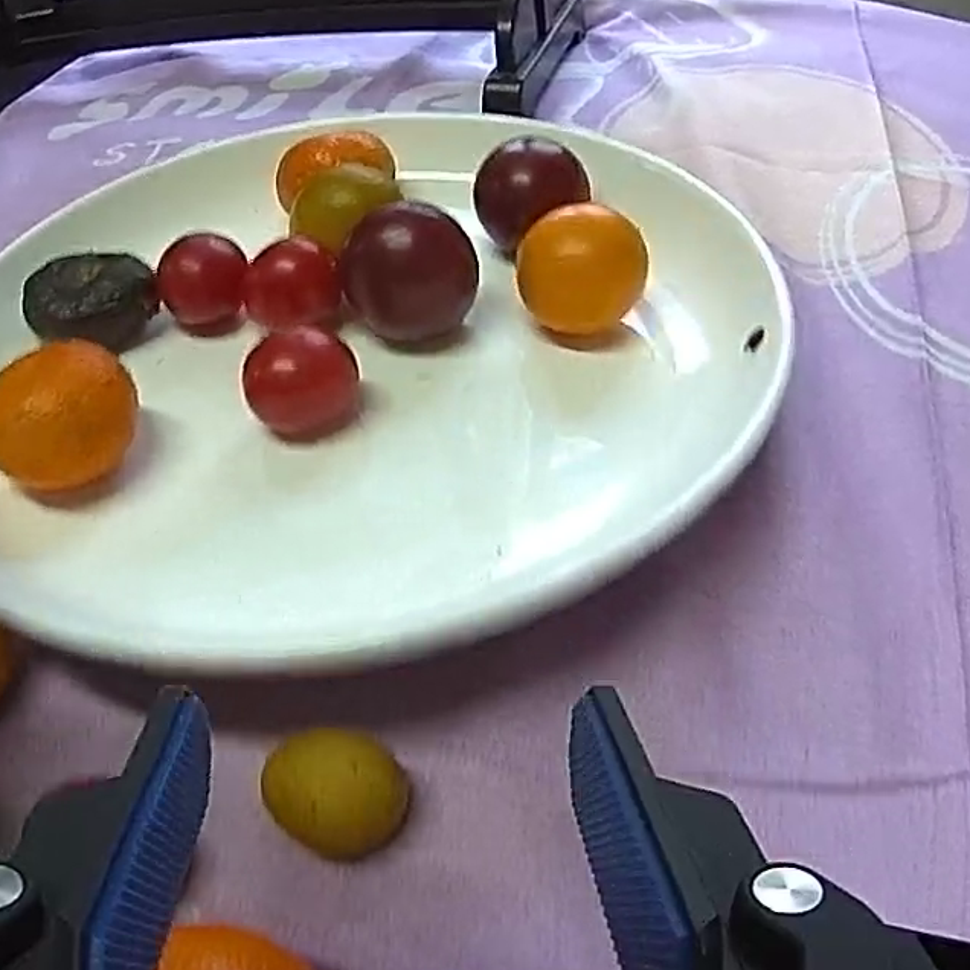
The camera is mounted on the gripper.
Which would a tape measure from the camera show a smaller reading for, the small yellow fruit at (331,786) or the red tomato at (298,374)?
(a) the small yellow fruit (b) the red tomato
a

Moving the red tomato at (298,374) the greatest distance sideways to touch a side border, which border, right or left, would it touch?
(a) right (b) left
a

